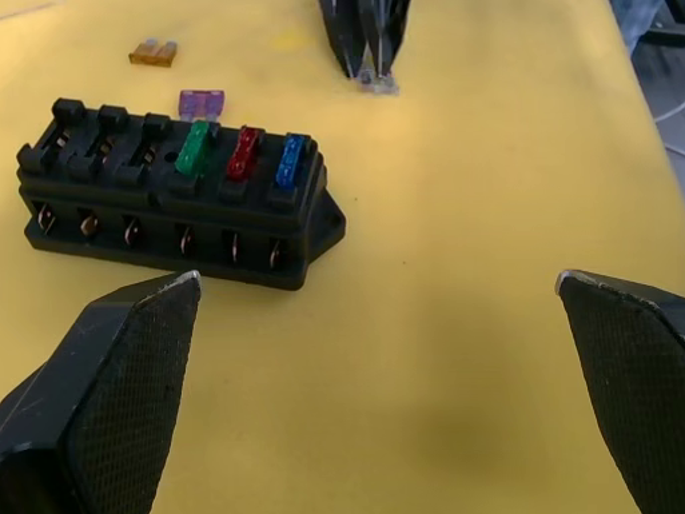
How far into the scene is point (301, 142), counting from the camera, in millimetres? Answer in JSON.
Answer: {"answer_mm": 161}
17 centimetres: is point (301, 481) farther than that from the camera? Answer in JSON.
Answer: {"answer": false}
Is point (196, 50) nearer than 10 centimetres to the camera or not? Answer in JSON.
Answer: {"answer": false}
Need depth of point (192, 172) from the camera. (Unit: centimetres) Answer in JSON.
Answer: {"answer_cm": 15.6}
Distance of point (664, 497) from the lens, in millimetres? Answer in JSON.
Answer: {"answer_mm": 72}
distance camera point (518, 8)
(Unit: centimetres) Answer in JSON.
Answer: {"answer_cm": 28.2}
